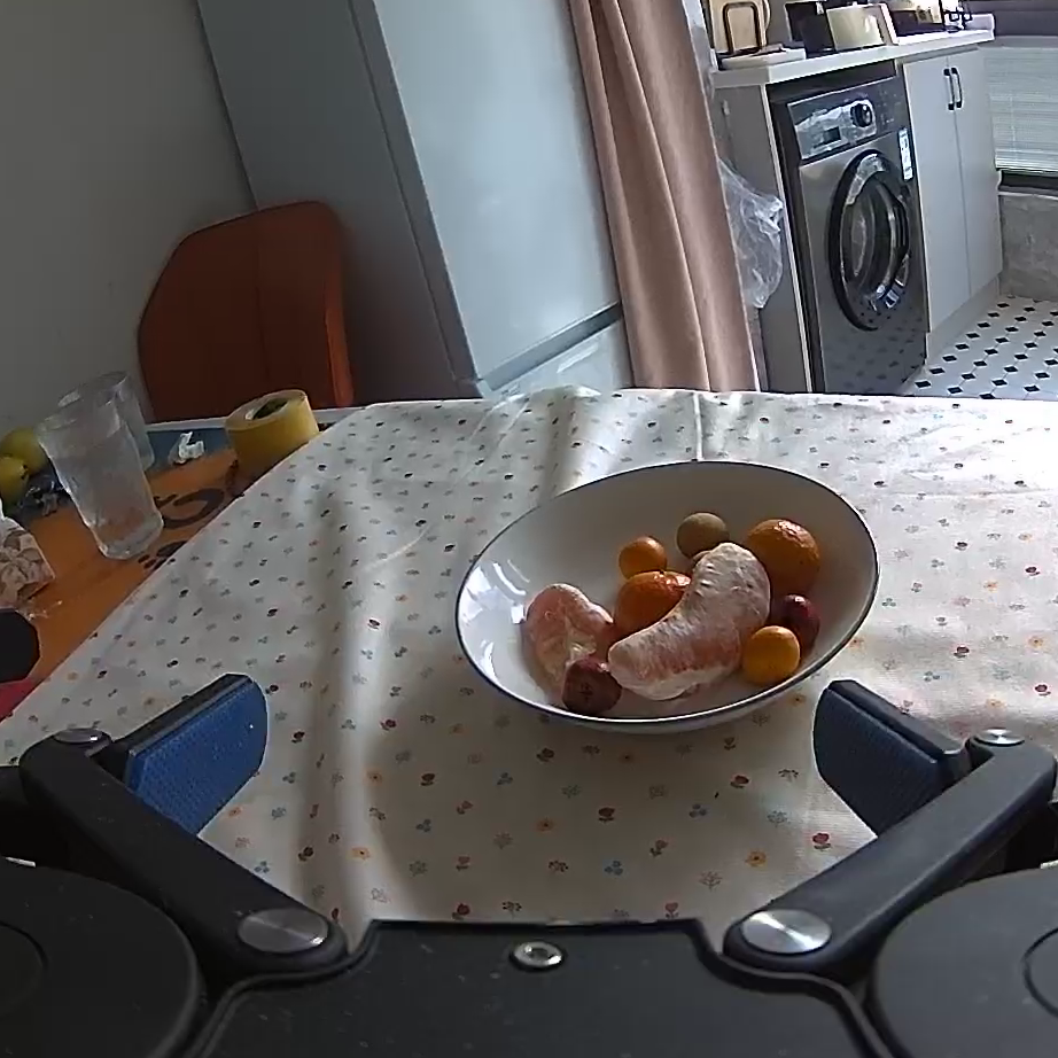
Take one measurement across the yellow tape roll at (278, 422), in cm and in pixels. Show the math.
Physical span ≈ 7.7 cm
Edges: (235, 450), (309, 404)
Apparent span = √((309 − 235)² + (450 − 404)²) = 87 px
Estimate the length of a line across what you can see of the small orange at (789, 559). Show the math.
Physical span ≈ 3.9 cm
Edges: (767, 520), (807, 589)
Apparent span = √((807 − 767)² + (589 − 520)²) = 80 px
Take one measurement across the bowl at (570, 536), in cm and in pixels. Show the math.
Physical span ≈ 20.0 cm
Edges: (461, 642), (875, 554)
Apparent span = √((875 − 461)² + (642 − 554)²) = 423 px
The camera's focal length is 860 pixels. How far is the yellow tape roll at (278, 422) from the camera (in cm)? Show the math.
Distance = focal length × physical span / apparent span = 860 × 7.7 / 87 = 76.1 cm
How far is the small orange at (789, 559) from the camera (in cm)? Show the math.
Distance = focal length × physical span / apparent span = 860 × 3.9 / 80 = 41.9 cm
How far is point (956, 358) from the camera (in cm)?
223.1
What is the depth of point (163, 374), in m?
1.394
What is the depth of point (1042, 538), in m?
0.402
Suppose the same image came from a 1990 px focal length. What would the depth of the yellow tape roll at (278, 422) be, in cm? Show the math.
Distance = focal length × physical span / apparent span = 1990 × 7.7 / 87 = 176.1 cm
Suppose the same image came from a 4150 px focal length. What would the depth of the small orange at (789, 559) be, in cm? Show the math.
Distance = focal length × physical span / apparent span = 4150 × 3.9 / 80 = 202.3 cm
